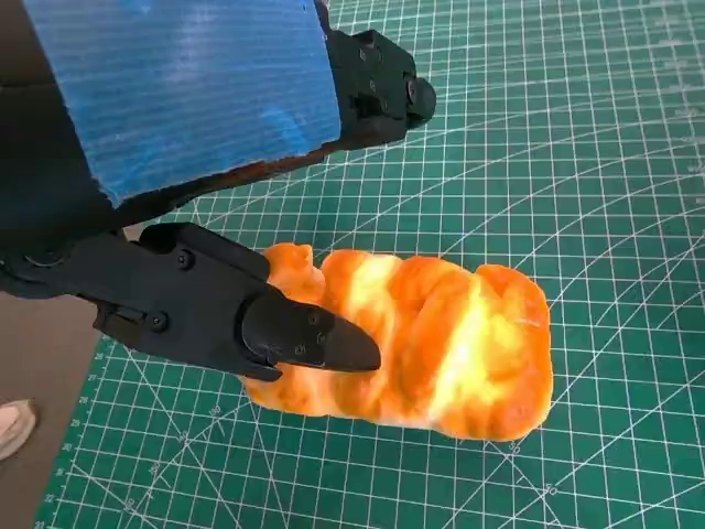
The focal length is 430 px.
Of the surface at <626, 365> and the surface at <545, 85>, the lower depth value goes to the surface at <626, 365>.
Seen from the camera, the surface at <565, 431> lies at a depth of fourteen centimetres.
The real-world distance between the surface at <565, 431> and the surface at <326, 185> is approximately fourteen centimetres.
The surface at <326, 185> lies at roughly twenty-one centimetres from the camera.
The surface at <501, 105> is at a depth of twenty-one centimetres.
